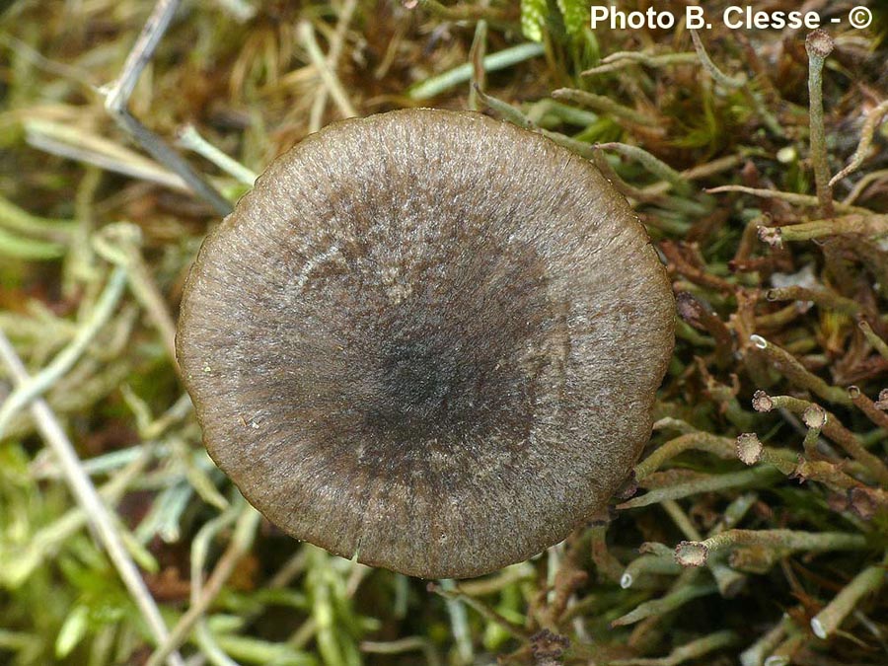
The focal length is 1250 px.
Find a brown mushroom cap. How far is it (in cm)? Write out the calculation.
Position in the image: (425, 342)
Edge pixels: (181, 354), (670, 331)
Span in pixels = sqrt((670 - 181)^2 + (354 - 331)^2) = 490 px
Actual span: about 2.6 cm
Depth = focal length * actual span / span in pixels = 1250 * 2.6 / 490 = 6.6 cm
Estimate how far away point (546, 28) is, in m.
0.079
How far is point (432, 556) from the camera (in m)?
0.067
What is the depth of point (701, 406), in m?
0.076
